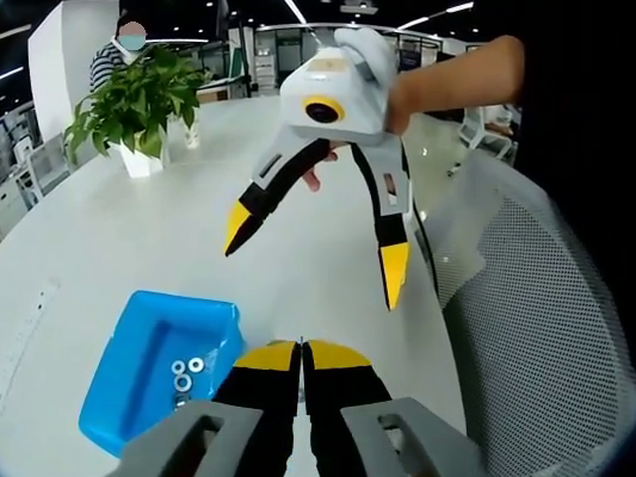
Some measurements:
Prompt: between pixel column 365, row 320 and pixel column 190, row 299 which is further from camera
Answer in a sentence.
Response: Pixel column 365, row 320, it's more distant.

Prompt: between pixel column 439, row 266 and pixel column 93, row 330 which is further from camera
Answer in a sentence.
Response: Pixel column 439, row 266, it's more distant.

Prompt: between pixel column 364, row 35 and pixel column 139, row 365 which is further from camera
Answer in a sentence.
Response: Pixel column 139, row 365, it's more distant.

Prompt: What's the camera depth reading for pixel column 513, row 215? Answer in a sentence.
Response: It's roughly 22.4 cm from the lens.

